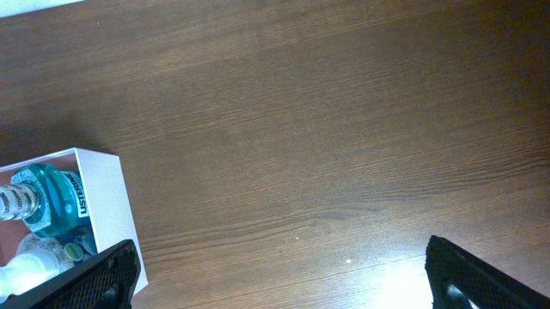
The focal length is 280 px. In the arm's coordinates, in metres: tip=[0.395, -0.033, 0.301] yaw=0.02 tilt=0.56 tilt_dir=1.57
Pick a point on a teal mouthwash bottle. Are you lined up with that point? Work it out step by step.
Teal mouthwash bottle: at (43, 198)
Spot straight below the gripper: (271, 206)
Error right in the image ≈ -0.230 m
Error up in the image ≈ 0.013 m
Image right, in the arm's axes = (cos(yaw), sin(yaw)) = (cos(0.02), sin(0.02)) = (1.000, 0.020)
Image up, in the arm's axes = (-sin(yaw), cos(yaw)) = (-0.020, 1.000)
Move = error right * image right + error up * image up = -0.230 * (1.000, 0.020) + 0.013 * (-0.020, 1.000) = (-0.230, 0.008) m
Goal = tip + move = (0.395, -0.033) + (-0.230, 0.008) = (0.165, -0.025) m
Distance to move = sqrt((-0.230)^2 + 0.008^2) = 0.230 m
Lined up (within 0.02 m)? 0.230 >= 0.02, so no
